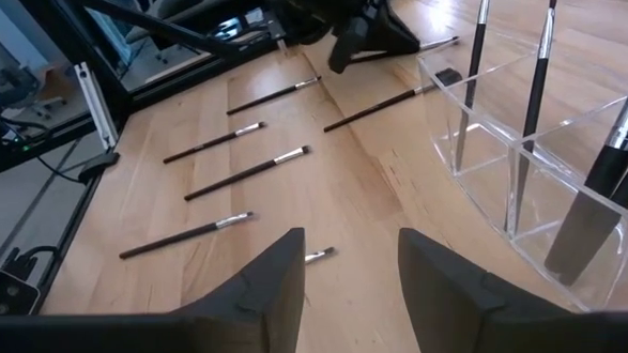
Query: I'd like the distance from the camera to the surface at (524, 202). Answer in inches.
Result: ~9.0 in
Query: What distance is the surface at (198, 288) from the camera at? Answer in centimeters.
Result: ~27.2 cm
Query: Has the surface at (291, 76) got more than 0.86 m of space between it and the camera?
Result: no
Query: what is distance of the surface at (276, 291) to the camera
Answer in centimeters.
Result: ~6.5 cm
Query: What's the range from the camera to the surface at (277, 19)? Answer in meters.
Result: ~0.660 m
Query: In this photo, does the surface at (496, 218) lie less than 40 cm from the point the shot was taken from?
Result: yes
